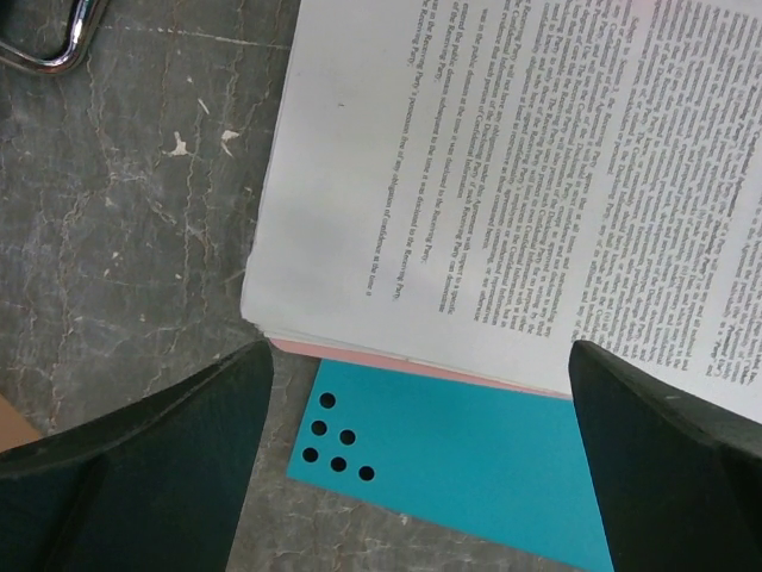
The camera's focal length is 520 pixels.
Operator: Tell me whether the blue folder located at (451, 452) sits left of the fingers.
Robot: No.
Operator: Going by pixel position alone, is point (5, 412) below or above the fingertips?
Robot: Below.
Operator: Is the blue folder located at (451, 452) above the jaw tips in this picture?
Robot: No.
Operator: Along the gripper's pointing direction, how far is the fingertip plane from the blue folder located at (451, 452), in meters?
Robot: Approximately 0.020 m.
